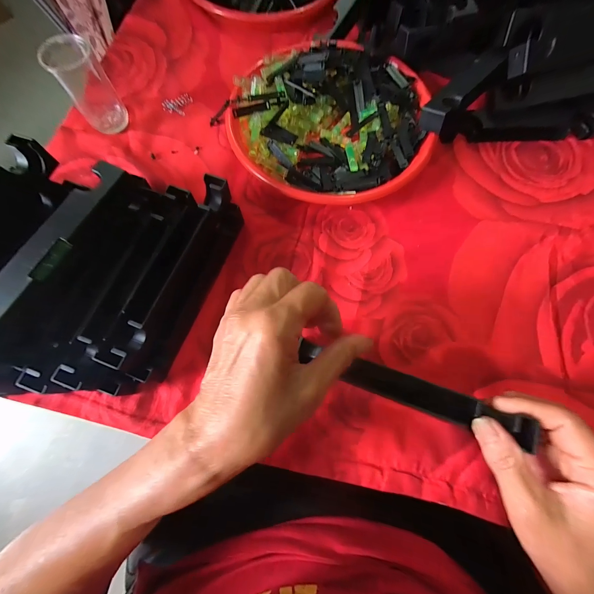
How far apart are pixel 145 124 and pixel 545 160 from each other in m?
0.521

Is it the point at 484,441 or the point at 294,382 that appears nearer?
the point at 294,382

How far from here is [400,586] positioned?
205mm

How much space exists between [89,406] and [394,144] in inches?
17.29

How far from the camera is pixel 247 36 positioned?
412 mm

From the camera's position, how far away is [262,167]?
0.344m

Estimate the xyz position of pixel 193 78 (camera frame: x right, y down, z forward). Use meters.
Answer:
(-0.147, -0.311, 0.394)

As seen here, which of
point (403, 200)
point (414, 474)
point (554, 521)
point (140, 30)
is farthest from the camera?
point (140, 30)

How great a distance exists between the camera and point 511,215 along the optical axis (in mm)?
327

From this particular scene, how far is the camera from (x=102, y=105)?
0.361 metres

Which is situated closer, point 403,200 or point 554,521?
point 554,521

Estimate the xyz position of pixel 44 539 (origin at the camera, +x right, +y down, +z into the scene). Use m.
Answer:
(-0.156, 0.150, 0.171)

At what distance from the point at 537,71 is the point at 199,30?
465 millimetres

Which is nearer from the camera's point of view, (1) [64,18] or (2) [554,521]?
(2) [554,521]

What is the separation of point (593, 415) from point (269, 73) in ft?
1.703

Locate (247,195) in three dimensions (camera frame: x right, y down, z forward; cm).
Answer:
(-6.0, -12.3, 33.7)

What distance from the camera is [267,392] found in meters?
0.154

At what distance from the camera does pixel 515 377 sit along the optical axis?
27.7 centimetres

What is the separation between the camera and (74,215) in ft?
0.768

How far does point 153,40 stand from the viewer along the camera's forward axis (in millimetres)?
408

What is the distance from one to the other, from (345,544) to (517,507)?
126 millimetres

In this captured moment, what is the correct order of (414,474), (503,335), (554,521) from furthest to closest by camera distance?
(503,335)
(414,474)
(554,521)

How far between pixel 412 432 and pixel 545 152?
39.0 cm
